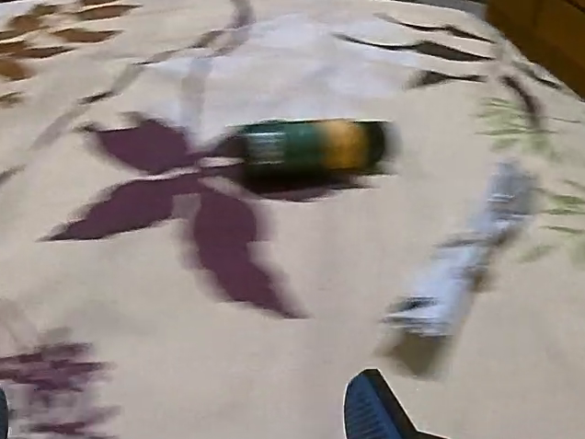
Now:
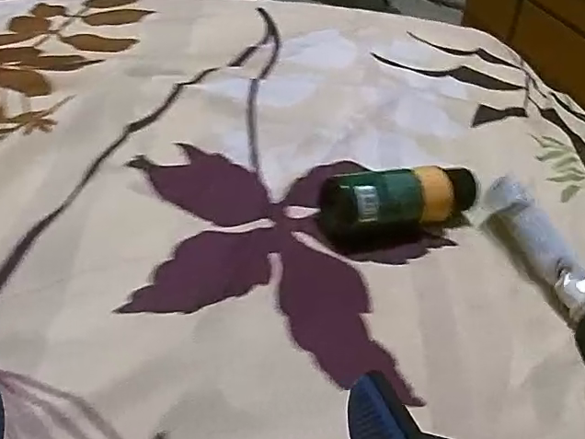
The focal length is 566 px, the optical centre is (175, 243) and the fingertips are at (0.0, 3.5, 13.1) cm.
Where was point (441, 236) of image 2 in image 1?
[351, 181]
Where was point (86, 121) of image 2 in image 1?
[51, 97]
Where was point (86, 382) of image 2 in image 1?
[14, 290]
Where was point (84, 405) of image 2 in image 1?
[10, 306]
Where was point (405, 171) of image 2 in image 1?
[307, 122]
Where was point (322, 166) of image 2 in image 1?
[250, 124]
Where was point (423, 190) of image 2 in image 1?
[321, 137]
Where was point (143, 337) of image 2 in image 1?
[63, 258]
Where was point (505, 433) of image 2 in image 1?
[387, 349]
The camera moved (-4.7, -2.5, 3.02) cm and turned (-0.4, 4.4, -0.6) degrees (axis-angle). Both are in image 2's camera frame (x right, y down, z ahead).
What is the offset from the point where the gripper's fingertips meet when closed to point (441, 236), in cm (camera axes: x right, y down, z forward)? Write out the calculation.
Same point in image 1: (351, 181)
Lens distortion: too large to triangulate
Depth by eye ≈ 20.5 cm
Right of the camera ≈ 10.5 cm
Down from the camera ≈ -0.3 cm
From the fingertips = (right, down, depth) - fingertips = (10.5, -0.3, 20.5) - (0.0, 3.5, 13.1) = (10.5, -3.8, 7.4) cm
If I closed now, would that point be between the fingertips? no
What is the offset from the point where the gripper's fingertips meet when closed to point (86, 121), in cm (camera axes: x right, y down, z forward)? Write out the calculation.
Same point in image 1: (51, 97)
Lens distortion: small
With the camera's turn undone = (51, 97) rotated by (0.4, -4.4, 0.6) degrees = (6, 88)
Shift in x = 6 - 86 = -80 px
Pixels from centre = 6 - 175 = -169 px
Depth = (focal length * move right - pixels from centre * move ahead) / shift = (566 * (-4.7) - (-169) * 3.02) / (-80) = (-2660.2 - (-510.38)) / (-80) = -2149.82 / (-80) = 26.9 cm
Right of the camera ≈ -4.4 cm
Down from the camera ≈ -5.9 cm
From the fingertips = (right, down, depth) - fingertips = (-4.4, -5.9, 26.9) - (0.0, 3.5, 13.1) = (-4.4, -9.4, 13.8) cm
If I closed now, would that point be between the fingertips? no
